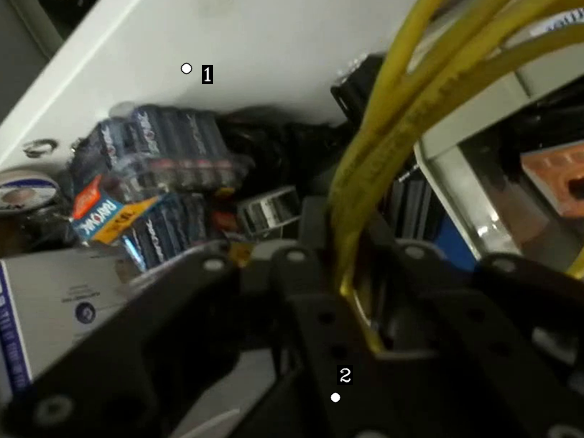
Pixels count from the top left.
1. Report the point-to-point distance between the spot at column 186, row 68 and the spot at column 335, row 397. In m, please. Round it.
Around 0.24 meters.
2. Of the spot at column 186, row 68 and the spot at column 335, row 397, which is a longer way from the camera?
That's the spot at column 186, row 68.
